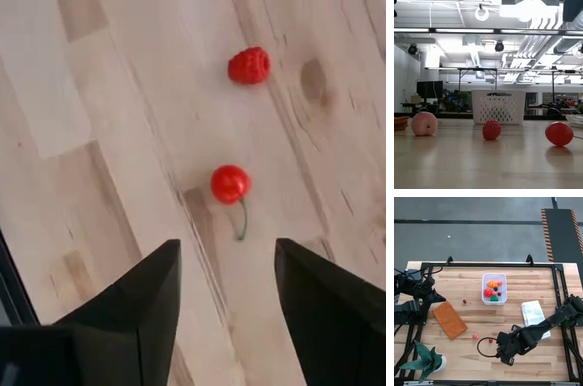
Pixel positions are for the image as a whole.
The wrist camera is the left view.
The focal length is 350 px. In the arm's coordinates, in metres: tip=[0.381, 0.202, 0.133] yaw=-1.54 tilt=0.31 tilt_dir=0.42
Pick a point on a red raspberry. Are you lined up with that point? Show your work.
Red raspberry: pixel (249, 64)
Spot straight below the gripper: (239, 207)
Error right in the picture ≈ 0.006 m
Error up in the picture ≈ 0.091 m
Picture right, in the arm's axes = (cos(yaw), sin(yaw)) = (cos(-1.54), sin(-1.54)) = (0.031, -1.000)
Picture up, in the arm's axes = (-sin(yaw), cos(yaw)) = (1.000, 0.031)
Move = error right × picture right + error up × picture up = 0.006 × (0.031, -1.000) + 0.091 × (1.000, 0.031) = (0.091, -0.003) m
New position = tip + move = (0.381, 0.202) + (0.091, -0.003) = (0.472, 0.199) m
Length of the move = √(0.091² + (-0.003)²) = 0.091 m
Lined up (within 0.02 m)? 0.091 ≥ 0.02, so no
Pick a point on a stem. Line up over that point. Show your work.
Stem: pixel (243, 220)
Spot straight below the gripper: (239, 207)
Error right in the picture ≈ 0.003 m
Error up in the picture ≈ -0.009 m
Picture right, in the arm's axes = (cos(yaw), sin(yaw)) = (cos(-1.54), sin(-1.54)) = (0.031, -1.000)
Picture up, in the arm's axes = (-sin(yaw), cos(yaw)) = (1.000, 0.031)
Move = error right × picture right + error up × picture up = 0.003 × (0.031, -1.000) + (-0.009) × (1.000, 0.031) = (-0.009, -0.003) m
New position = tip + move = (0.381, 0.202) + (-0.009, -0.003) = (0.372, 0.199) m
Length of the move = √((-0.009)² + (-0.003)²) = 0.009 m
Lined up before the move (within 0.02 m)? 0.009 < 0.02, so yes
